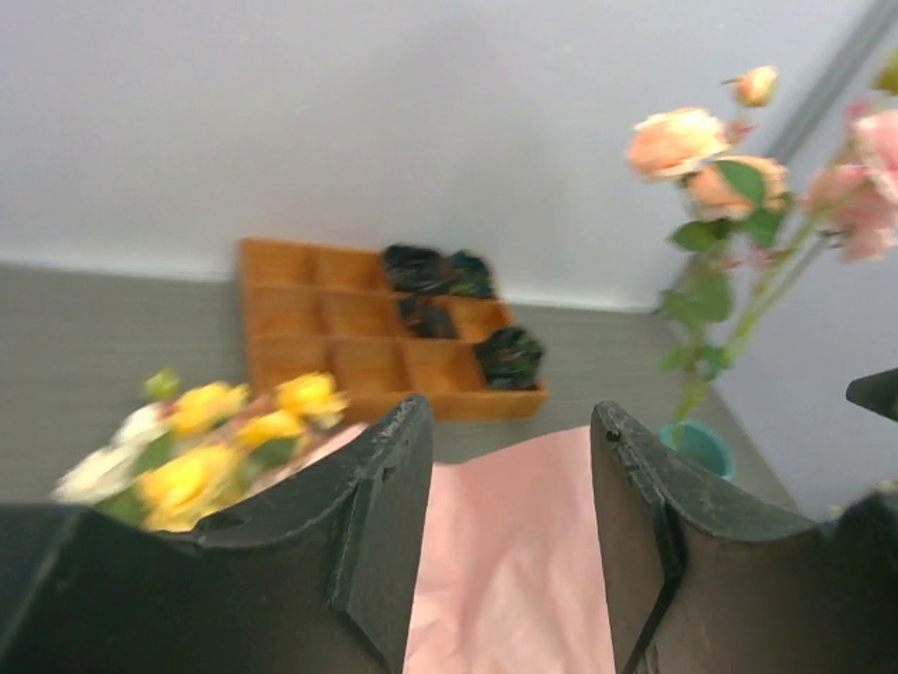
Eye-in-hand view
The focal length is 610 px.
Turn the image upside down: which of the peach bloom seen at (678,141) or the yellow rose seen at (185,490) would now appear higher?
The yellow rose

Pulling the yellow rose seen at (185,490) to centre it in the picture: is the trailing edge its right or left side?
Left

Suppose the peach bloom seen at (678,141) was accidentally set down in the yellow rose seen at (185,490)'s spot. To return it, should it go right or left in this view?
Right

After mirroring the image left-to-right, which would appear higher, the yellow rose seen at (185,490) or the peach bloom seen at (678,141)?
The peach bloom

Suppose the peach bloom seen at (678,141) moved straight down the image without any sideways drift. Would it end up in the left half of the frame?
No

